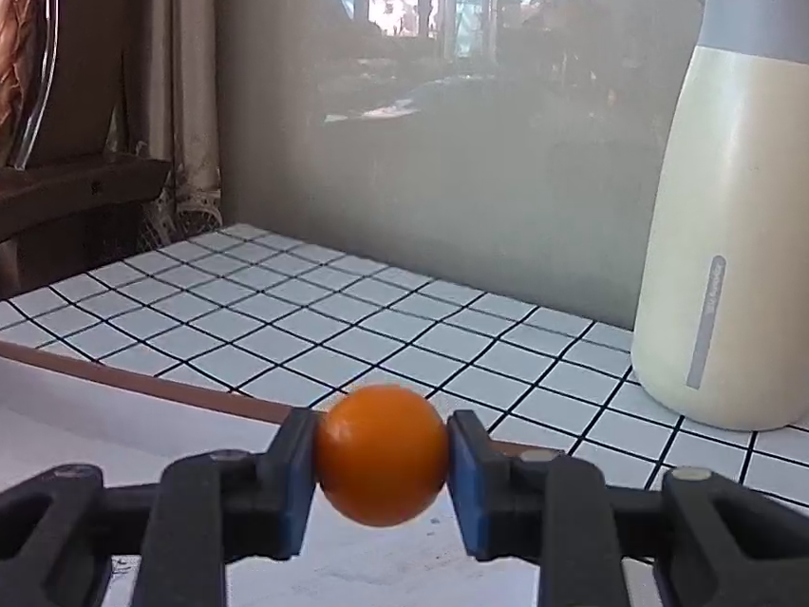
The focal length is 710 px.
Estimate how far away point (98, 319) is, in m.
0.51
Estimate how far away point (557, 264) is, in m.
0.59
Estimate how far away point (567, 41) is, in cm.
54.2
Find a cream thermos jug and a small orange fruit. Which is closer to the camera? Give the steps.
Cream thermos jug: pixel (761, 185), depth ≈ 35.0 cm
Small orange fruit: pixel (381, 446), depth ≈ 13.0 cm
Depths: 13.0 < 35.0
Closer: small orange fruit
